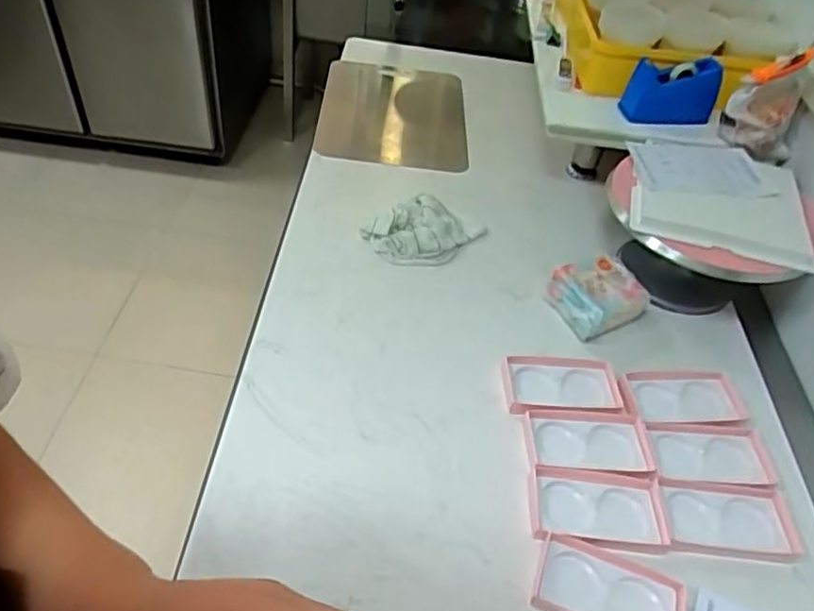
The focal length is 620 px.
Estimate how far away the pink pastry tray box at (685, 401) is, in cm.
81.3
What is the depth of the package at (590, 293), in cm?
91.9
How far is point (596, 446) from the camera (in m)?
0.76
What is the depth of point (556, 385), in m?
0.81
